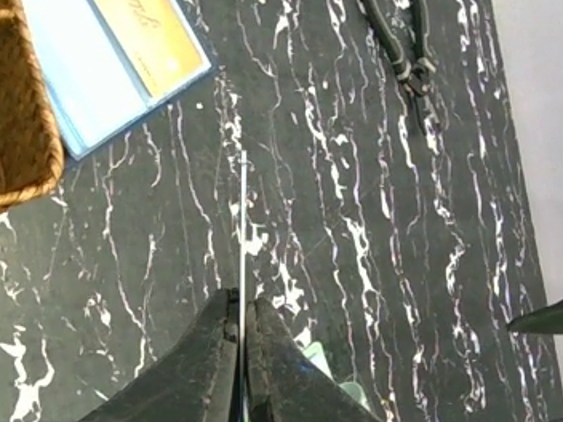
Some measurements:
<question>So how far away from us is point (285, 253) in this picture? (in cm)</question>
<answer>51.1</answer>
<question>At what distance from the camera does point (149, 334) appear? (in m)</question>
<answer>0.404</answer>
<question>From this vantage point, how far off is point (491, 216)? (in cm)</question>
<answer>80.0</answer>
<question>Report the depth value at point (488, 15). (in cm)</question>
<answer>90.2</answer>
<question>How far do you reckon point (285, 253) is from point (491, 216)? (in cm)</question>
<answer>37.5</answer>
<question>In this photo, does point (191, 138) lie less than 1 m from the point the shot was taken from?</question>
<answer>Yes</answer>
